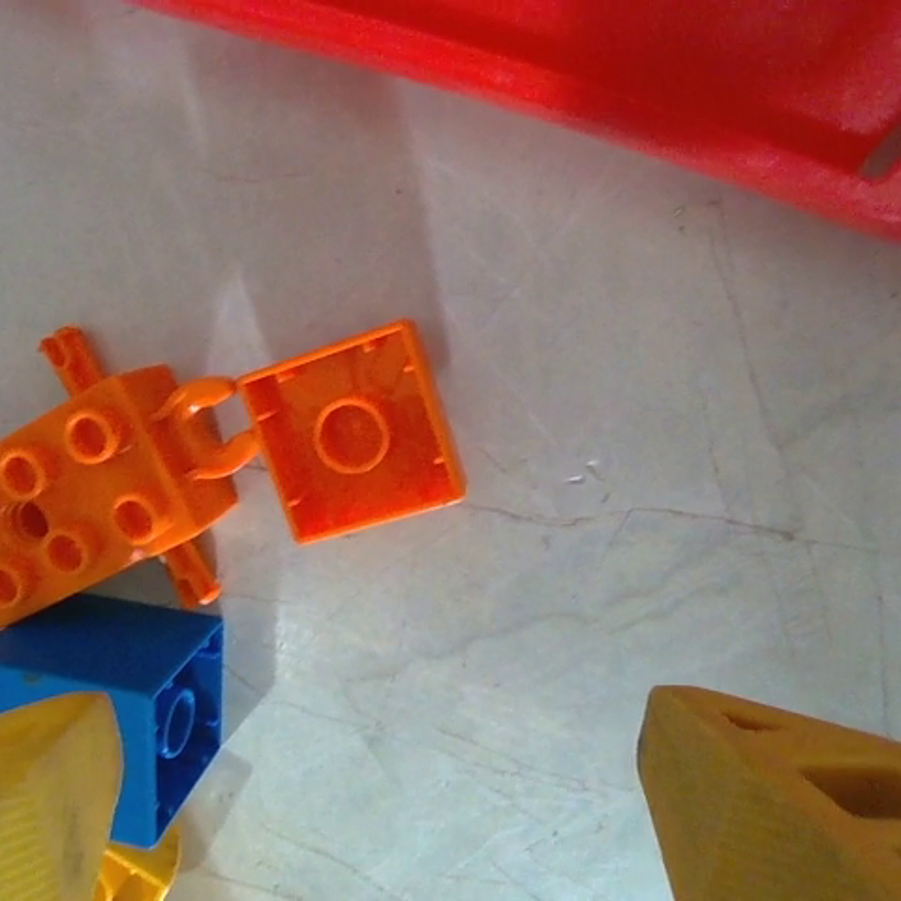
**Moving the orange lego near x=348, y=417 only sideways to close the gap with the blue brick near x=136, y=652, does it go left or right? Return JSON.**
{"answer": "left"}

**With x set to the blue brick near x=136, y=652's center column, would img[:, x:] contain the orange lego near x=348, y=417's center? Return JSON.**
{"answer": "yes"}

